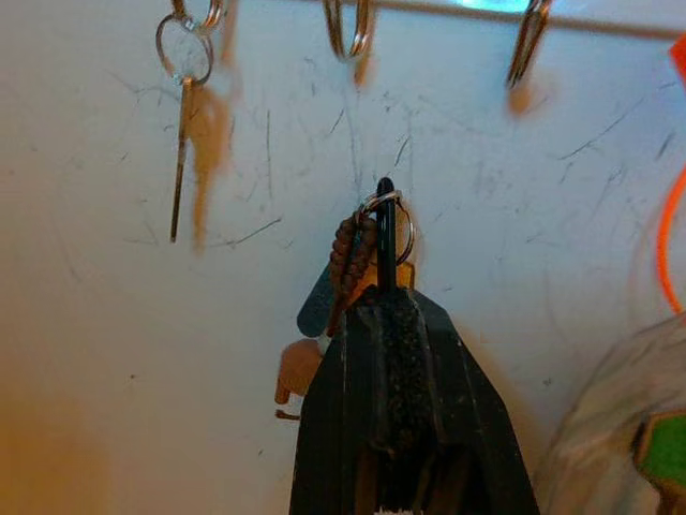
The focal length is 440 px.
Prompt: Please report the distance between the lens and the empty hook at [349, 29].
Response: around 10.3 cm

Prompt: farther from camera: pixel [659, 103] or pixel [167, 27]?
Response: pixel [167, 27]

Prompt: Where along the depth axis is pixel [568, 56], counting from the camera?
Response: around 8.9 cm

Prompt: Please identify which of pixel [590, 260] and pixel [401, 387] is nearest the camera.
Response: pixel [401, 387]

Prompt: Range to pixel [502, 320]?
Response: around 10.1 cm

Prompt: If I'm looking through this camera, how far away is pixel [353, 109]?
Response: around 10.7 cm

